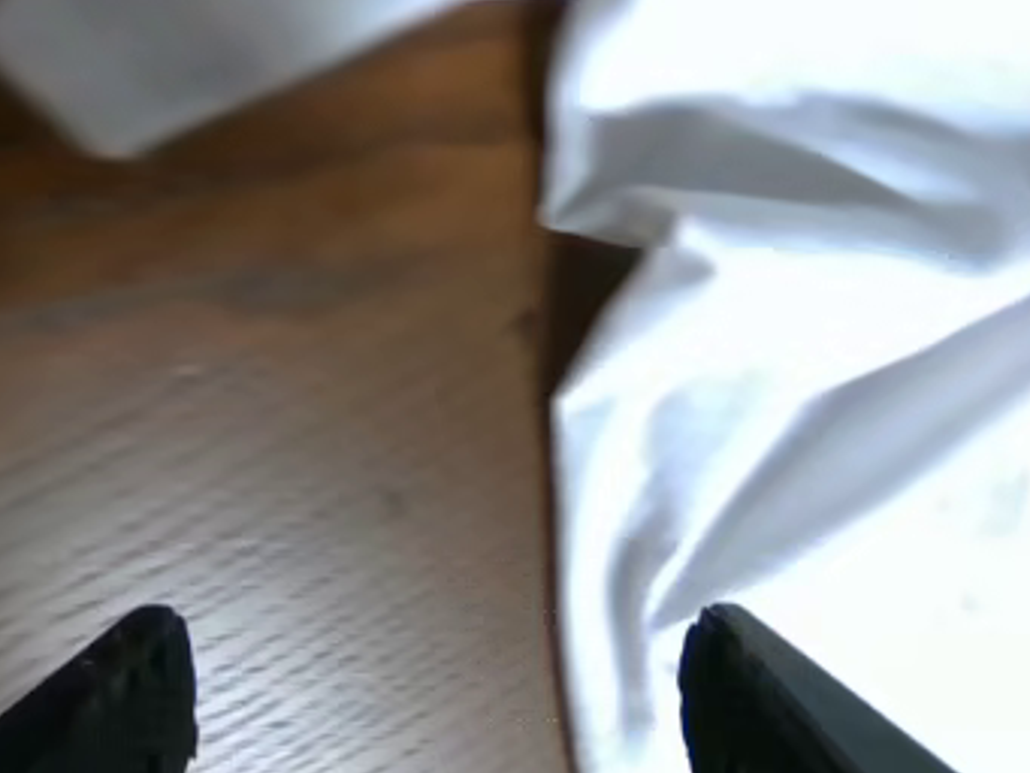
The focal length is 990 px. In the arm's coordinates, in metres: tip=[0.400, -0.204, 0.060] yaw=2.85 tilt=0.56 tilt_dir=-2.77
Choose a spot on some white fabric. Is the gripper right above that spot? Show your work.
White fabric: at (983, 397)
Going straight down, the gripper lands at: (246, 472)
Offset right in the picture ≈ 0.166 m
Offset up in the picture ≈ 0.000 m
Picture right, in the arm's axes = (cos(yaw), sin(yaw)) = (cos(2.85), sin(2.85)) = (-0.958, 0.287)
Picture up, in the arm's axes = (-sin(yaw), cos(yaw)) = (-0.287, -0.958)
Move = offset right × picture right + offset up × picture up = 0.166 × (-0.958, 0.287) + 0.000 × (-0.287, -0.958) = (-0.159, 0.048) m
Goal = tip + move = (0.400, -0.204) + (-0.159, 0.048) = (0.241, -0.156) m
Length of the move = √((-0.159)² + 0.048²) = 0.166 m
Lined up (within 0.02 m)? 0.166 ≥ 0.02, so no
